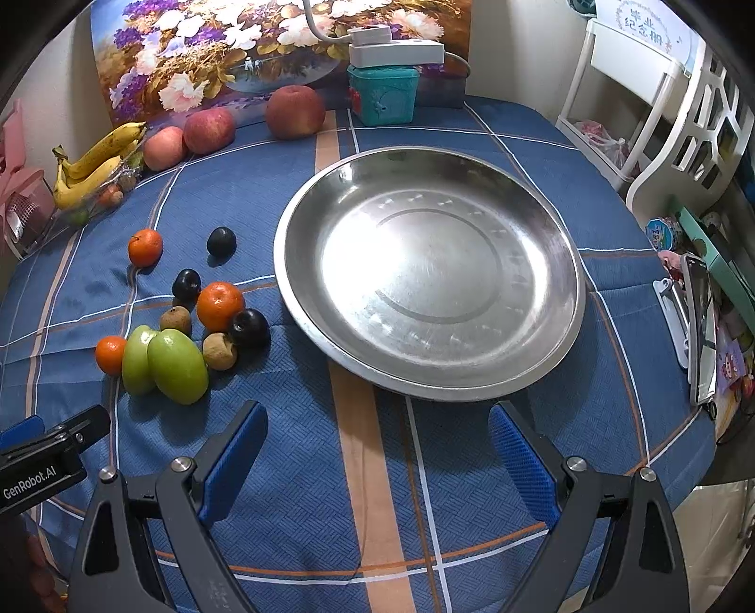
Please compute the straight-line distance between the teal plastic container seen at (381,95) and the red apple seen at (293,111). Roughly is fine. 11 cm.
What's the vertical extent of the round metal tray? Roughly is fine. 3 cm.
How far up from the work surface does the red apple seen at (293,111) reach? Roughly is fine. 6 cm.
